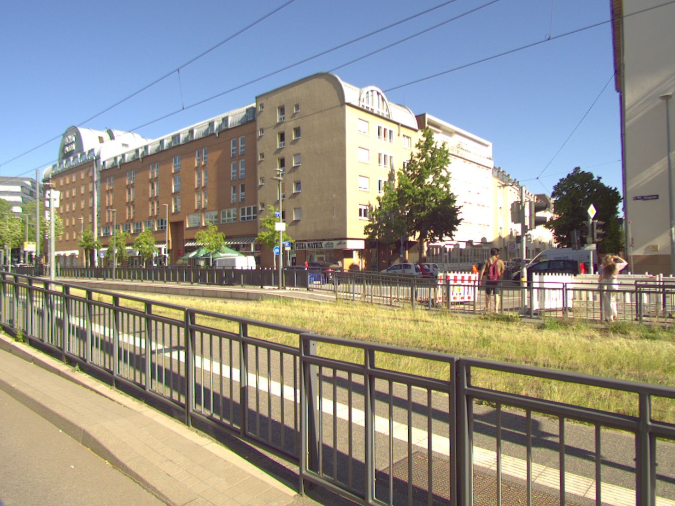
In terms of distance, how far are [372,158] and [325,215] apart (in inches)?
298

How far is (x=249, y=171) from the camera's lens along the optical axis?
5310 cm

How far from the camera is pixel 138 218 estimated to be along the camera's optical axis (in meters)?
71.2

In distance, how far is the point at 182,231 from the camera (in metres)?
65.0

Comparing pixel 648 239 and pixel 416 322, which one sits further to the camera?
pixel 648 239

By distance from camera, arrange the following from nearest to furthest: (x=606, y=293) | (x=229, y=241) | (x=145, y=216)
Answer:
(x=606, y=293), (x=229, y=241), (x=145, y=216)

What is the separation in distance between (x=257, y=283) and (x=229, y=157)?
3864cm

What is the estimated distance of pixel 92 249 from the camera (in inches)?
2747

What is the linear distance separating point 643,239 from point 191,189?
52.9 metres

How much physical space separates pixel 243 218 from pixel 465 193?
31.0 metres

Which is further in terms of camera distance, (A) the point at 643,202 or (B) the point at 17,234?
(B) the point at 17,234

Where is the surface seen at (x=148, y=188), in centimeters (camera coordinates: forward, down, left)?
(6904, -949, 2875)

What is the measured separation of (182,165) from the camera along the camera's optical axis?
62785 mm

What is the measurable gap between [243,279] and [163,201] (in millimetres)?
50106

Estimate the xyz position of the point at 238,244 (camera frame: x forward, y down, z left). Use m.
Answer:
(53.75, -0.94, 11.66)

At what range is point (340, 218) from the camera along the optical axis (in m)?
43.1

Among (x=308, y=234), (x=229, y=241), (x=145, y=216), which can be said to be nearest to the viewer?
(x=308, y=234)

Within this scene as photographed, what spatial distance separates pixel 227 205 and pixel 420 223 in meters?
25.2

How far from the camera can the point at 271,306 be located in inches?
580

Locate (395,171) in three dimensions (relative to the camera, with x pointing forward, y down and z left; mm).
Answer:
(49147, -8447, -6158)

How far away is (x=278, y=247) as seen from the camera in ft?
128

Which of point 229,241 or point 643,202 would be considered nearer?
point 643,202

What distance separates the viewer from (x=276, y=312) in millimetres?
13416
